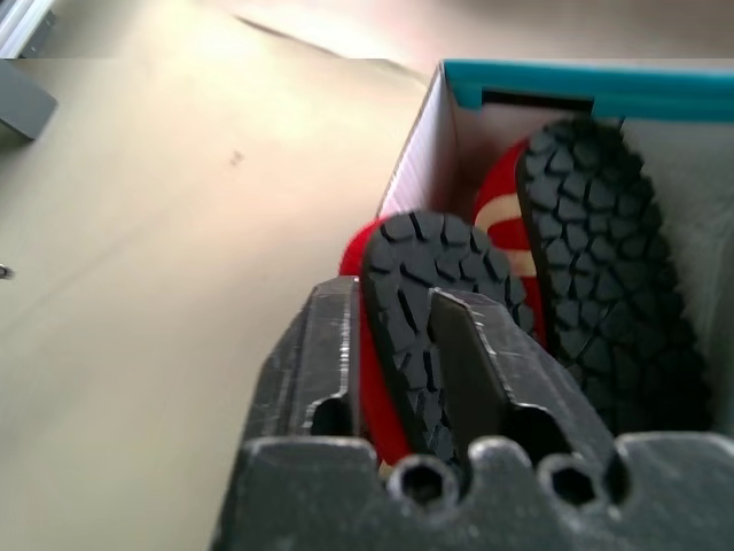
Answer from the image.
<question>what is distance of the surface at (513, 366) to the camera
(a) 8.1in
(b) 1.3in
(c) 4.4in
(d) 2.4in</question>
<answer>(d) 2.4in</answer>
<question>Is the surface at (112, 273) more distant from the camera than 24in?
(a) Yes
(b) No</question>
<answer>(b) No</answer>
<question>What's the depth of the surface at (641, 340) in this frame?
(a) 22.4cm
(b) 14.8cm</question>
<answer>(b) 14.8cm</answer>
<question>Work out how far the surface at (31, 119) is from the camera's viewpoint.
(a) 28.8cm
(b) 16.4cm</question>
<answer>(a) 28.8cm</answer>
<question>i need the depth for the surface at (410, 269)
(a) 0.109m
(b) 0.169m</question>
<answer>(a) 0.109m</answer>
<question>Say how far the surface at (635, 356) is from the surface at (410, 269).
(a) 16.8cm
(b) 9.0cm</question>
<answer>(b) 9.0cm</answer>
